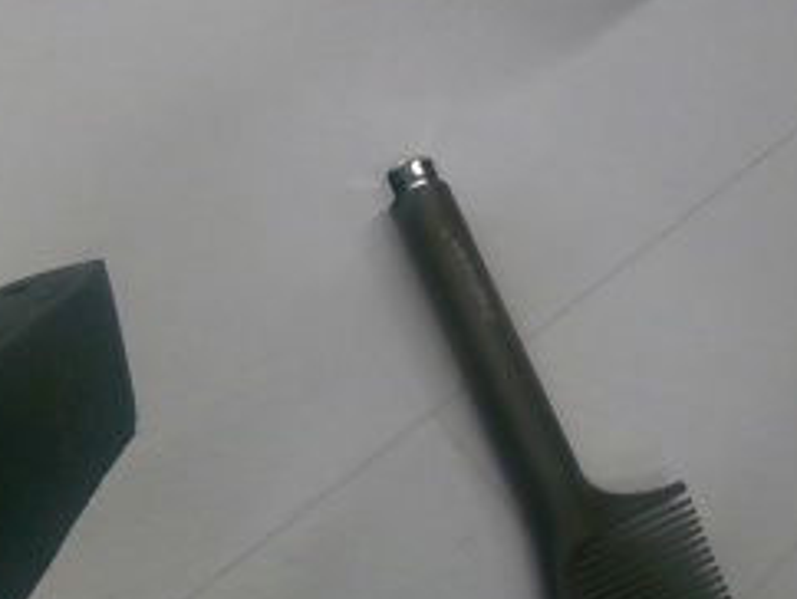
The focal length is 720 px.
If the dark handle were pushed sideways toward the image's nearest edge, would it go right or left?
A) right B) left
A
Where would the dark handle land, top or bottom, once the image is given a quarter-turn counterclockwise?
A) top B) bottom
A
